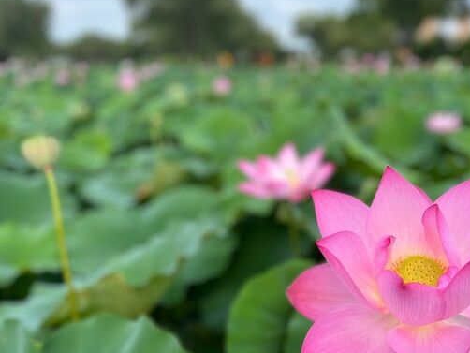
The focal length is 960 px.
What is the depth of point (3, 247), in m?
2.22
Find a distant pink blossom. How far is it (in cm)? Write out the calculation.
Position in the image: (286, 174)
Endpoints: (239, 185), (334, 168)
Size in pixels = sqrt((334 - 239)**2 + (185 - 168)**2) = 97 px
Actual size ~ 22.9 cm
Depth = focal length * actual size / size in pixels = 960 * 22.9 / 97 = 226.6 cm
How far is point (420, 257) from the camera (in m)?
1.37
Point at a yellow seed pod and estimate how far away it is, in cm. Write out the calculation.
Position in the image: (40, 151)
Endpoints: (22, 151), (60, 149)
Size in pixels = sqrt((60 - 22)**2 + (151 - 149)**2) = 38 px
Actual size ~ 7.3 cm
Depth = focal length * actual size / size in pixels = 960 * 7.3 / 38 = 184.4 cm
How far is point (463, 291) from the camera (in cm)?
125.4
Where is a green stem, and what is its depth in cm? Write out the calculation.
Position in the image: (61, 242)
Endpoints: (48, 166), (76, 319)
Size in pixels = sqrt((76 - 48)**2 + (319 - 166)**2) = 156 px
Actual size ~ 29.4 cm
Depth = focal length * actual size / size in pixels = 960 * 29.4 / 156 = 180.9 cm
